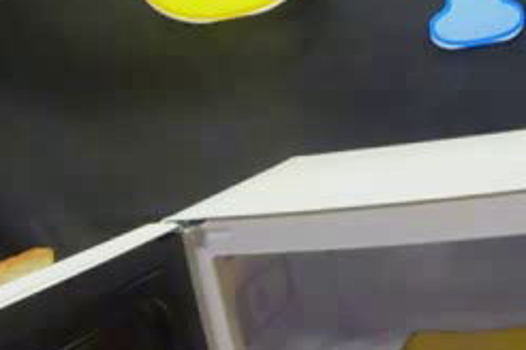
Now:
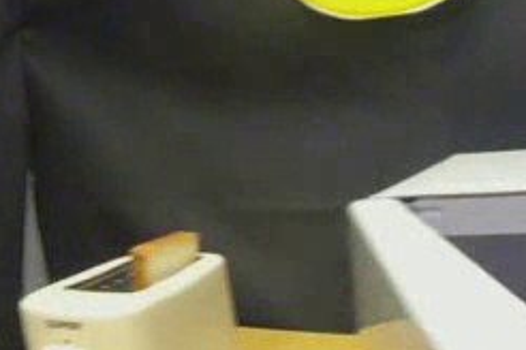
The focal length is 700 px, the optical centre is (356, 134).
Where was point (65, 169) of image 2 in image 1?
out of view
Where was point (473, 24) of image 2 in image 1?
[324, 19]
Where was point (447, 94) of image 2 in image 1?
[301, 91]
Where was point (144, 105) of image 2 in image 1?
[17, 118]
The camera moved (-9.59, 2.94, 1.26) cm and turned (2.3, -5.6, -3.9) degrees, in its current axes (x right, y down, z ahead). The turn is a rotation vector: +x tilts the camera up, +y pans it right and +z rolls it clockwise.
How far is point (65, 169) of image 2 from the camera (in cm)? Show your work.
Same point in image 1: out of view, so can't triangulate
Depth by eye: about 103.3 cm
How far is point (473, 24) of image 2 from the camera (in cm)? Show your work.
Same point in image 1: (324, 19)
Lens distortion: too large to triangulate
Depth by eye: about 84.3 cm
